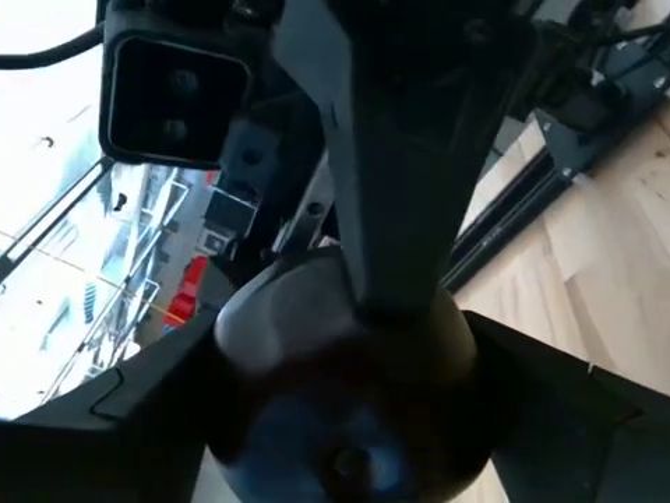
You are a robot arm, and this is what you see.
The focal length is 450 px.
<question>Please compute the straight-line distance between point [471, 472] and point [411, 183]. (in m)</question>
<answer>0.053</answer>
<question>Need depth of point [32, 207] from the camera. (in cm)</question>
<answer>378.1</answer>
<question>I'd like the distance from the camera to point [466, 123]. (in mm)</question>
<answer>100</answer>
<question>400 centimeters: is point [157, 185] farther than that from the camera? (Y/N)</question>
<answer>Y</answer>
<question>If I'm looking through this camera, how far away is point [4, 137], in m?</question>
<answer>3.382</answer>
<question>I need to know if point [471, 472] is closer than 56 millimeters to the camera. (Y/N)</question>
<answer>N</answer>
